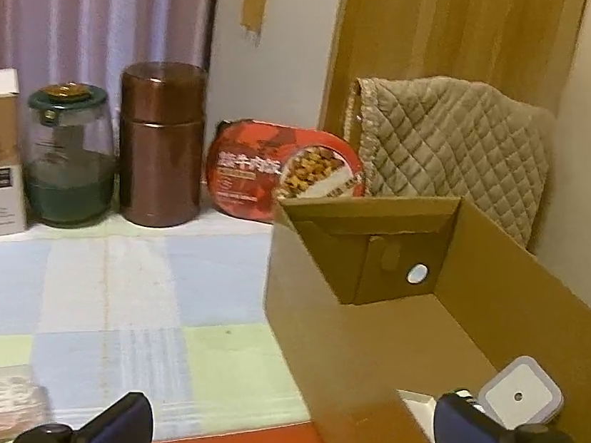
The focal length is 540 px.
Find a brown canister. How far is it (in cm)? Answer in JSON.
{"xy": [163, 143], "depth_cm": 61.7}
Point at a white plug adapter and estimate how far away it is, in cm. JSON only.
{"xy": [519, 399], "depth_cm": 43.1}
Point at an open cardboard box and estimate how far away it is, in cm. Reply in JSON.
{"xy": [579, 318], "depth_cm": 40.9}
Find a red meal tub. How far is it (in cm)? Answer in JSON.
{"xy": [283, 172], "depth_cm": 68.7}
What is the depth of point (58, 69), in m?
1.308
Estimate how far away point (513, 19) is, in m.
0.793
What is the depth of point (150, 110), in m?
0.595
